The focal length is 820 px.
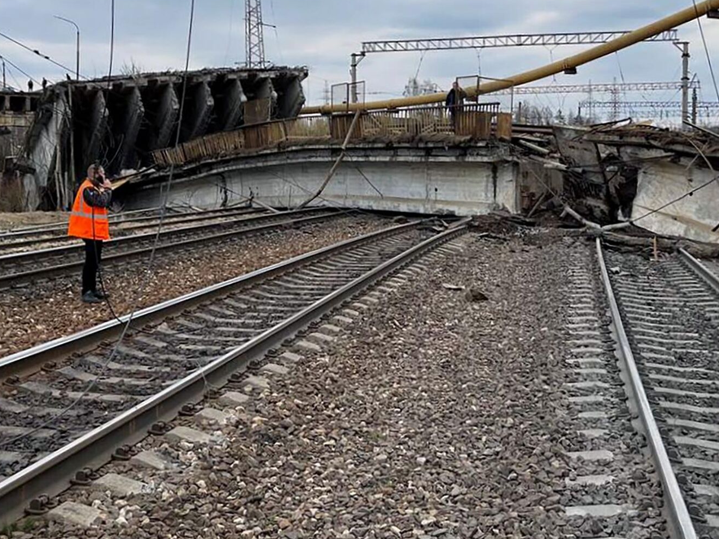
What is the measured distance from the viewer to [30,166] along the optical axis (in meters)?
31.1

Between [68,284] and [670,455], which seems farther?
[68,284]

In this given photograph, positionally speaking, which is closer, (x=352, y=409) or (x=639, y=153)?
(x=352, y=409)

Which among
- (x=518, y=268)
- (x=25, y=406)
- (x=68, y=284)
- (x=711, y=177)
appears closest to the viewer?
(x=25, y=406)

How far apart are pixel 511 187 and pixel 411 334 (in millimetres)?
14520

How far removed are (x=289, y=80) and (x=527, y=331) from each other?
2803 cm

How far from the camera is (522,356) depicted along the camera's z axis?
801 cm

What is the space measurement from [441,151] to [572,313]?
14165 mm

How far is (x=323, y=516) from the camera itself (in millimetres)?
4532

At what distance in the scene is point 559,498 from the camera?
15.1 ft

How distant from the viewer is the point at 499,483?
4940 mm

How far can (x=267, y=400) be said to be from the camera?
6.35m

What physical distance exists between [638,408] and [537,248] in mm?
11755

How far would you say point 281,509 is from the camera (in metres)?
4.65

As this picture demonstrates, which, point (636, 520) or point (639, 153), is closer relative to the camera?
point (636, 520)

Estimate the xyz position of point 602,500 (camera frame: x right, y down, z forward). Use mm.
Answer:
(1342, 1274, 4533)

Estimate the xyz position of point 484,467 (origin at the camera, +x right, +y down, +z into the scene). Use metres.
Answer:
(0.79, 1.25, 5.21)

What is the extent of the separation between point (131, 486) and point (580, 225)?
1823cm

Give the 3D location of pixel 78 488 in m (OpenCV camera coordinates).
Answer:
(-1.56, 1.21, 4.64)

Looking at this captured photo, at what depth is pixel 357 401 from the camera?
259 inches

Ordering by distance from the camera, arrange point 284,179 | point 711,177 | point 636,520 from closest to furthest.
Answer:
point 636,520 → point 711,177 → point 284,179

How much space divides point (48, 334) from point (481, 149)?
642 inches

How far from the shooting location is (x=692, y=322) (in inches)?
373
